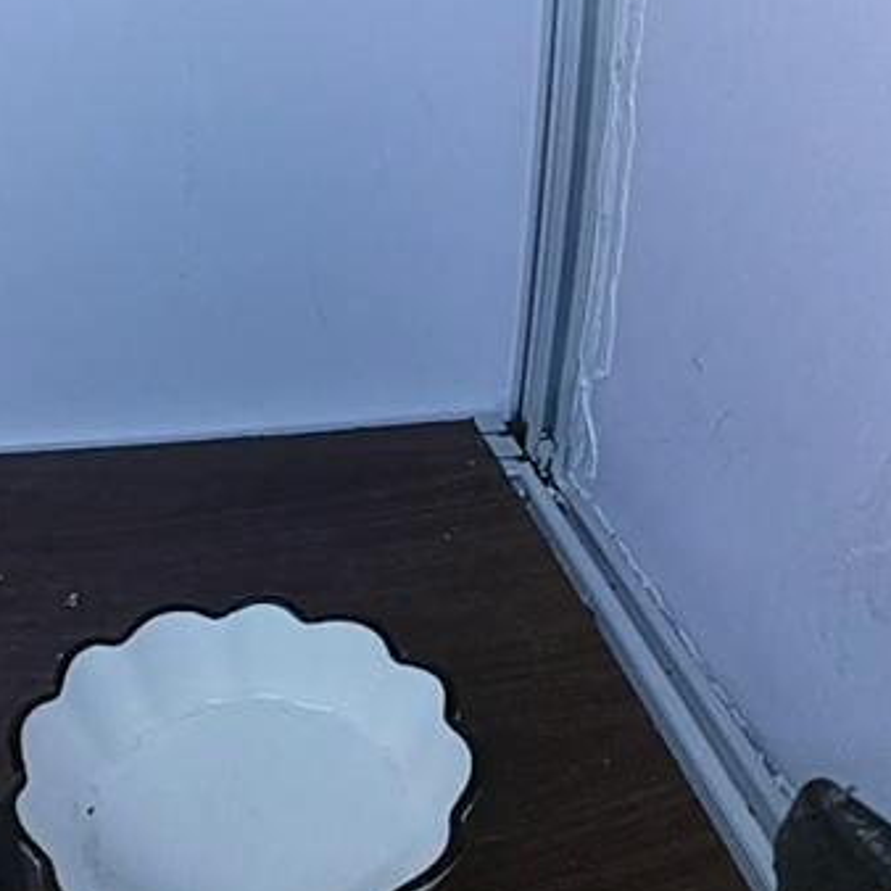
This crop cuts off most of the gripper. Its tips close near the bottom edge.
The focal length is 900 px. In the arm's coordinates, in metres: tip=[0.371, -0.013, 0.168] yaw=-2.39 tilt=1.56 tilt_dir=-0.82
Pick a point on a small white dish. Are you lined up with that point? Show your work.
Small white dish: at (243, 800)
Going straight down, the gripper lands: below the picture
Gap right in the picture ≈ -0.046 m
Gap up in the picture ≈ 0.124 m
Picture right, in the arm's axes = (cos(yaw), sin(yaw)) = (cos(-2.39), sin(-2.39)) = (-0.731, -0.683)
Picture up, in the arm's axes = (-sin(yaw), cos(yaw)) = (0.683, -0.731)
Move = gap right × picture right + gap up × picture up = -0.046 × (-0.731, -0.683) + 0.124 × (0.683, -0.731) = (0.118, -0.059) m
New position = tip + move = (0.371, -0.013) + (0.118, -0.059) = (0.489, -0.072) m
Length of the move = √(0.118² + (-0.059)²) = 0.132 m
Lined up (within 0.02 m)? 0.132 ≥ 0.02, so no
